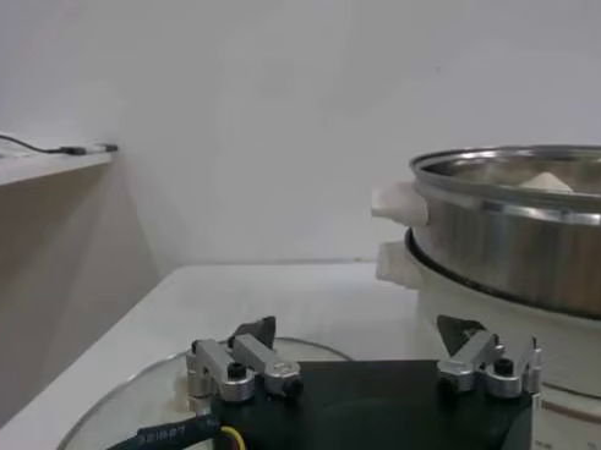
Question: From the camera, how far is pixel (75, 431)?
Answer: 14.7 inches

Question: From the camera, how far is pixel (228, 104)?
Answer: 26.5 inches

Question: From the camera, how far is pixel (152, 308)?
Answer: 23.6 inches

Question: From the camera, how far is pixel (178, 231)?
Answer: 29.4 inches

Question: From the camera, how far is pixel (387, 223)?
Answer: 27.4 inches

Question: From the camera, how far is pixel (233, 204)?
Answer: 28.4 inches

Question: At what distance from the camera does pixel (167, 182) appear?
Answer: 28.5 inches

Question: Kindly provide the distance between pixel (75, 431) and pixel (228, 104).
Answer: 19.4 inches

